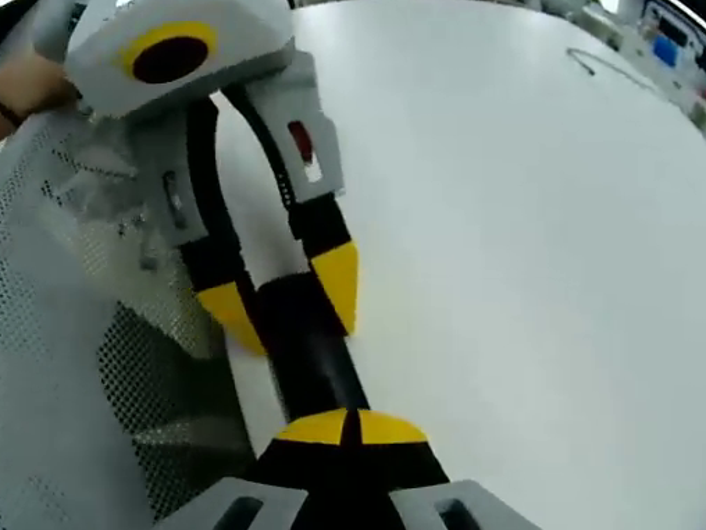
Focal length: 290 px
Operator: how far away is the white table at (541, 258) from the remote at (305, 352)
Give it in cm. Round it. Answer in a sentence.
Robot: It comes to 16 centimetres.
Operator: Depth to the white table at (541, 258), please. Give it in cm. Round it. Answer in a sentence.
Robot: The depth is 17 centimetres.
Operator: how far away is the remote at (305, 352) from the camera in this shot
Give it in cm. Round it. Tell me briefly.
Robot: 13 centimetres.
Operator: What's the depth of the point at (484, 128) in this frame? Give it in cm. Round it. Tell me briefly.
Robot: 23 centimetres from the camera.
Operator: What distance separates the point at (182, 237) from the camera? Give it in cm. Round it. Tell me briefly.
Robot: 11 centimetres from the camera.
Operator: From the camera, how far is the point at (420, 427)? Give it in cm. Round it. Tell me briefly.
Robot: Somewhere near 13 centimetres.
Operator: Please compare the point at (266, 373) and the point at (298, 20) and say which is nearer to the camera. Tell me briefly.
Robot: The point at (266, 373), I think.
